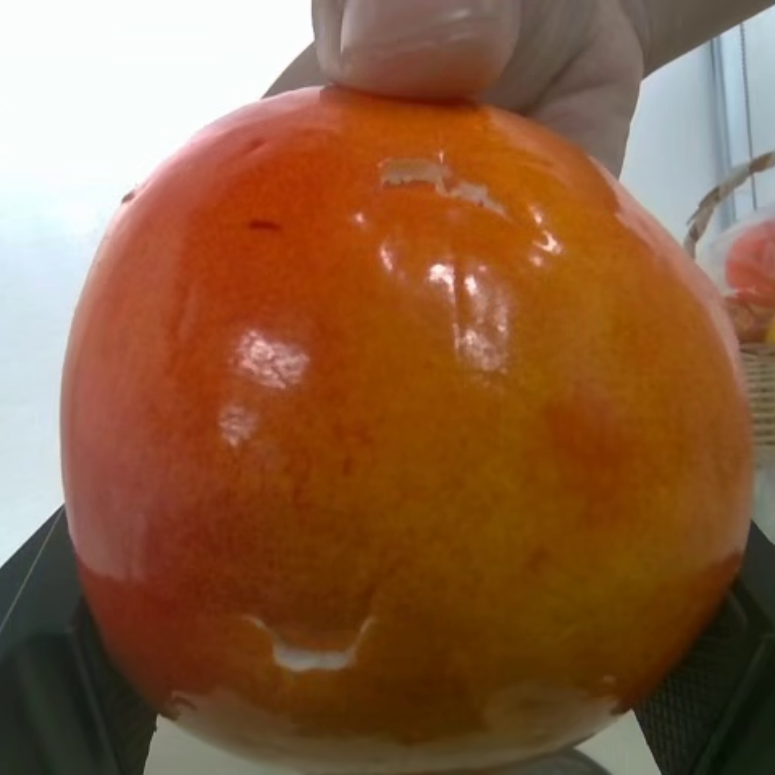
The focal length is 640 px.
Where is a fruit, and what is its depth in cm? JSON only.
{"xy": [401, 438], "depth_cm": 5.2}
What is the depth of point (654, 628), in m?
0.06
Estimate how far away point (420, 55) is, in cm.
6.2
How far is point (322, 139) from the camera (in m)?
0.06
